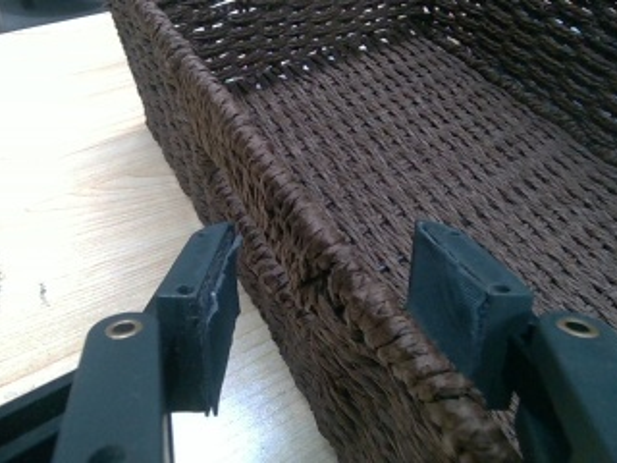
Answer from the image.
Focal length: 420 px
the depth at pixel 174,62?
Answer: 5.9 inches
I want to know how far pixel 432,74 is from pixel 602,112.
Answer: 4.4 inches
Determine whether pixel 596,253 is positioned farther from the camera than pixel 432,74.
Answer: Nope
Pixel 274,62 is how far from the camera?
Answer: 12.5 inches
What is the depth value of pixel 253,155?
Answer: 3.8 inches
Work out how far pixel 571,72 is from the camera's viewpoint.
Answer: 11.0 inches
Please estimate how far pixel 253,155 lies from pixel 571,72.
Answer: 10.6 inches
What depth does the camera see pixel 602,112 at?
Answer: 10.6 inches
